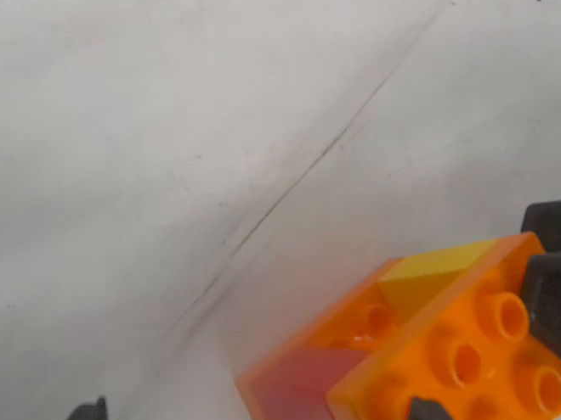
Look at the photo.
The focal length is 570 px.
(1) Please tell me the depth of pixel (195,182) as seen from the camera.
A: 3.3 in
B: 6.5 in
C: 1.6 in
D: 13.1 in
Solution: B
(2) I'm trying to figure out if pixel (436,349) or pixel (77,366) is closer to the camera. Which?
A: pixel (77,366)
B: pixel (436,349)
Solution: B
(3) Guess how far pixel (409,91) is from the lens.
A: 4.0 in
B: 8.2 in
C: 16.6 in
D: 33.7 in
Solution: B
